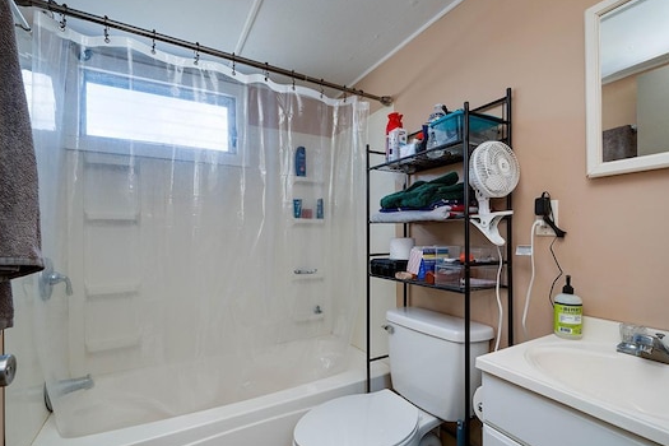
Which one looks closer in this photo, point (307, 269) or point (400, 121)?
point (400, 121)

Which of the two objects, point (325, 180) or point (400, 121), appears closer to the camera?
point (400, 121)

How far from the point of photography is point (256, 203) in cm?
173

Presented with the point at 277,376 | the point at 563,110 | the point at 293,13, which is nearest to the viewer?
the point at 563,110

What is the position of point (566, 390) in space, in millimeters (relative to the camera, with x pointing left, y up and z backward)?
(-508, -368, -650)

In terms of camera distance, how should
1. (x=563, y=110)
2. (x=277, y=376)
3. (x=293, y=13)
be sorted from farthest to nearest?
1. (x=277, y=376)
2. (x=293, y=13)
3. (x=563, y=110)

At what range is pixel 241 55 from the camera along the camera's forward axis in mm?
1906

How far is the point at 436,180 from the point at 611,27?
0.71 metres

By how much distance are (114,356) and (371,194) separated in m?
1.70

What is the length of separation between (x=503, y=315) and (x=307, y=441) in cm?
91

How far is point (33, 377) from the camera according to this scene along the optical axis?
4.12ft

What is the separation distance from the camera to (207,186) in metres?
1.63

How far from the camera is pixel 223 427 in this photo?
125cm

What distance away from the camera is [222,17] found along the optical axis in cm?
157

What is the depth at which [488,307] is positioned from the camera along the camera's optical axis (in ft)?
4.26

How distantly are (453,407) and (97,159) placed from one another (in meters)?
1.88

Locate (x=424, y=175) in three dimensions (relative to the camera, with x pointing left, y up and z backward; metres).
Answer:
(-0.50, 0.26, -1.70)

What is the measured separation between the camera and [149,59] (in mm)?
1443

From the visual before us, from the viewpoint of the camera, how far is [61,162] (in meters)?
1.32

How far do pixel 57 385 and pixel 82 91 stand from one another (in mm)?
1269

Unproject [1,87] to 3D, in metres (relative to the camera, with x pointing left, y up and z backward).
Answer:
(0.69, 0.28, -0.65)

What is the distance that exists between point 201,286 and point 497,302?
1.44m

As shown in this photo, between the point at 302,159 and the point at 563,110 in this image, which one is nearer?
the point at 563,110
